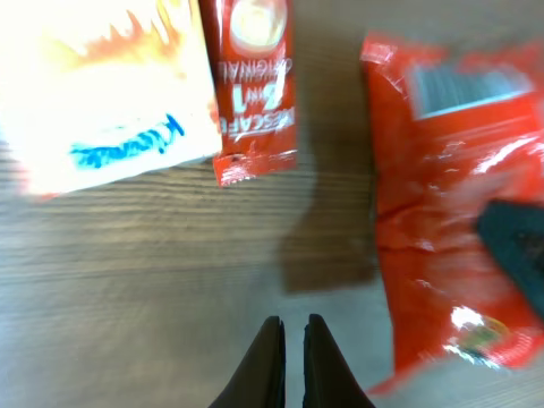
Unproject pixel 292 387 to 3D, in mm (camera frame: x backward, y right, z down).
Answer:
(-191, 11, 96)

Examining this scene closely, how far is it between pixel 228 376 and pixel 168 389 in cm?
2.7

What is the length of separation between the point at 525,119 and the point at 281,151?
0.090 meters

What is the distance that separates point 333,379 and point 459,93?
0.387 feet

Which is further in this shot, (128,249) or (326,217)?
(326,217)

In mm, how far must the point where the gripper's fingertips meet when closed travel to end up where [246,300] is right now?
71

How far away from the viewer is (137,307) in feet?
0.478

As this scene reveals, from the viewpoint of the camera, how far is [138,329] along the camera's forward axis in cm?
14.9

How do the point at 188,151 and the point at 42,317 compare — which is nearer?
the point at 188,151

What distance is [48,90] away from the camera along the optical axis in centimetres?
8.8

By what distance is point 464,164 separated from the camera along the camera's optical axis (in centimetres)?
13.1

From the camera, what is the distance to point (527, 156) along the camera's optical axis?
126 millimetres

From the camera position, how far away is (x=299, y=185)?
6.14 inches

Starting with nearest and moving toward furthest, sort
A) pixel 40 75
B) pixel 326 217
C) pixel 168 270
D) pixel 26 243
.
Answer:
1. pixel 40 75
2. pixel 26 243
3. pixel 168 270
4. pixel 326 217

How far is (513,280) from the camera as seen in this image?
12.4 centimetres

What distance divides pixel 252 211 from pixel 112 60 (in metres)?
0.078

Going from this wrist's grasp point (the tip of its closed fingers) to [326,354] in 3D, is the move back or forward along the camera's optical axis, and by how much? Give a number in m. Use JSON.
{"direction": "back", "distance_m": 0.024}

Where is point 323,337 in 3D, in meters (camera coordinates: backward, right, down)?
(-0.078, 0.011, 0.029)

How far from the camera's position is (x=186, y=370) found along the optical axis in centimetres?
16.3

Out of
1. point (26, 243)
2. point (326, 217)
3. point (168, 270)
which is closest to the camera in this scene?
point (26, 243)

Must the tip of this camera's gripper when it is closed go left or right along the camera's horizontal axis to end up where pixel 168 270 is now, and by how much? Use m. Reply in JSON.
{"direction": "left", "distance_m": 0.046}

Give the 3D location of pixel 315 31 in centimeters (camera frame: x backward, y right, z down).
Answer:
(-13.8, 1.7, -6.5)

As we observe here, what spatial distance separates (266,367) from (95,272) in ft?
0.304

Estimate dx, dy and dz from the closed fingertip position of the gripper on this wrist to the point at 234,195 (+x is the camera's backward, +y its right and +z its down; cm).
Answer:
(-5.1, -2.0, -3.7)

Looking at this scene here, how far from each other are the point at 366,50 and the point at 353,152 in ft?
0.138

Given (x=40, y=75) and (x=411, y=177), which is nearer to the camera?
(x=40, y=75)

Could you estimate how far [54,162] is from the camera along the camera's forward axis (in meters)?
0.094
